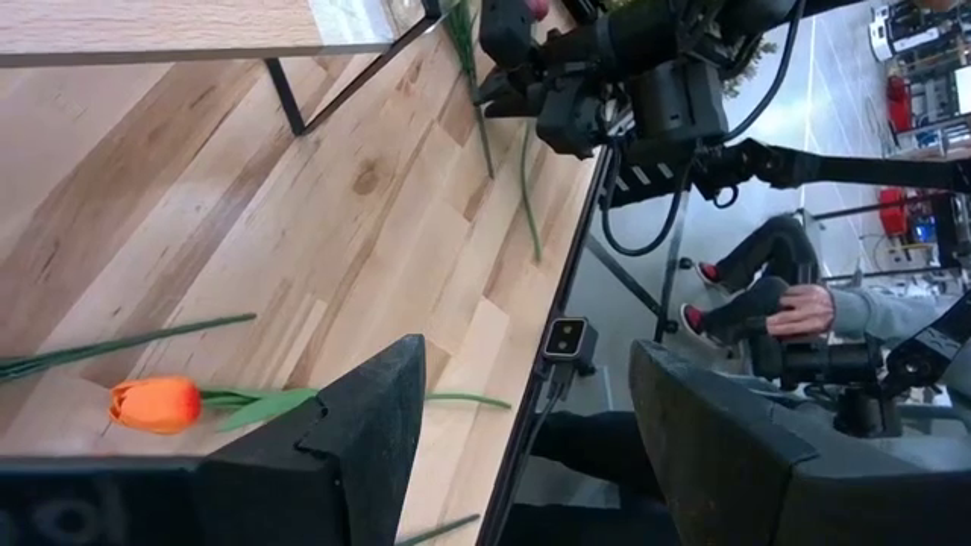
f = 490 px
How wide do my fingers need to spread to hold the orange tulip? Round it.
0.03 m
